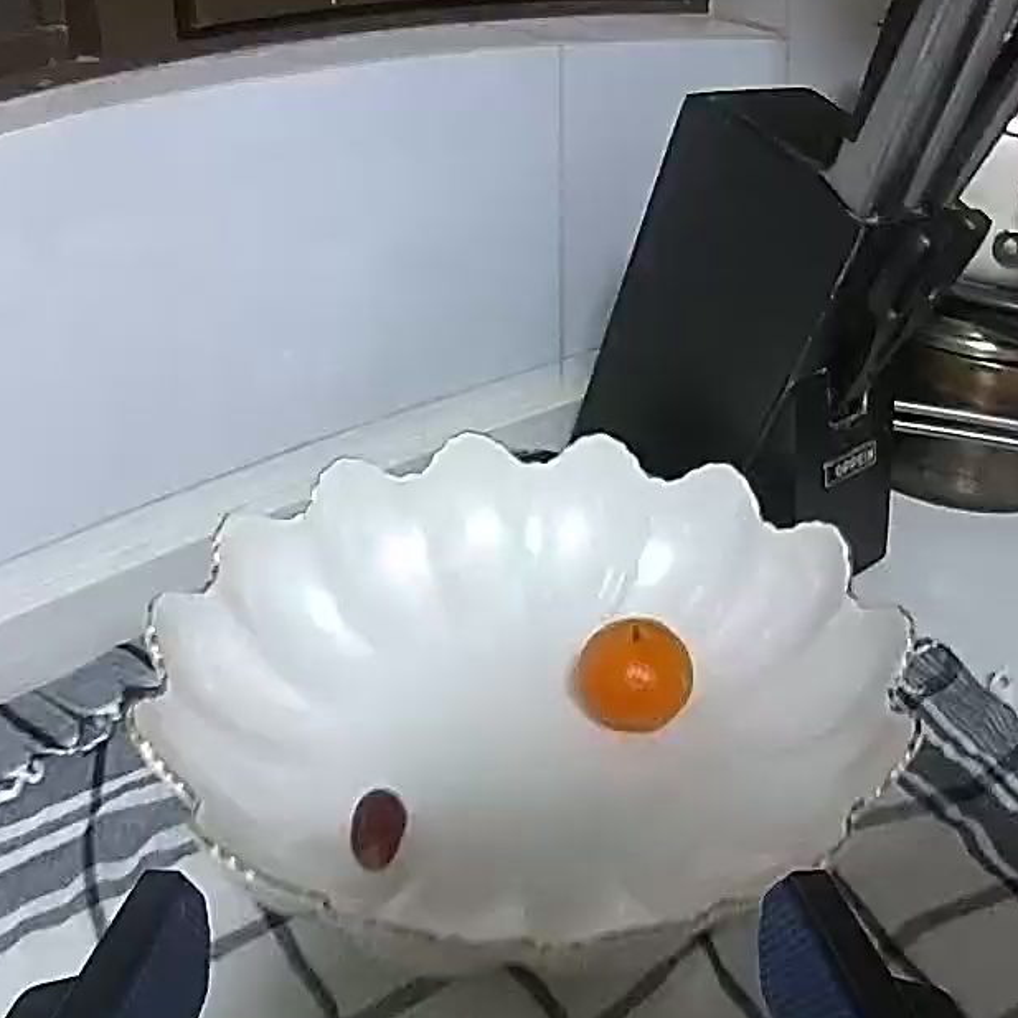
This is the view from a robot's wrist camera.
The location of the small orange @ <637, 675>: how do I move the white scalloped bowl @ <398, 631> there, using the camera's left/right, up/down and forward/back?
A) right: 10 cm; down: 2 cm; back: 6 cm
B) left: 10 cm; down: 2 cm; back: 6 cm
Answer:
A) right: 10 cm; down: 2 cm; back: 6 cm
Is a gripper opening of 3.2 cm wide enough to fit around the small orange @ <637, 675>?
A) No
B) Yes
Answer:
A) No
